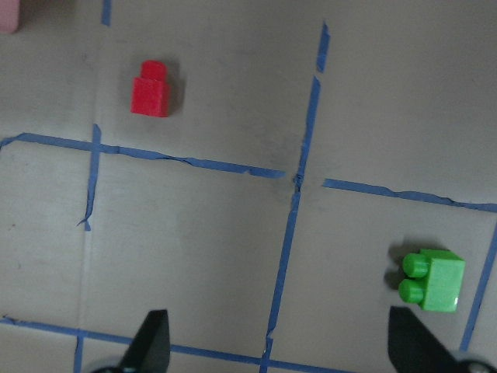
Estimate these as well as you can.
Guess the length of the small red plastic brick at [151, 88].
57 mm
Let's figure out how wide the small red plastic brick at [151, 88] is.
37 mm
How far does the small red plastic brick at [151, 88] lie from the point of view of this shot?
373 mm
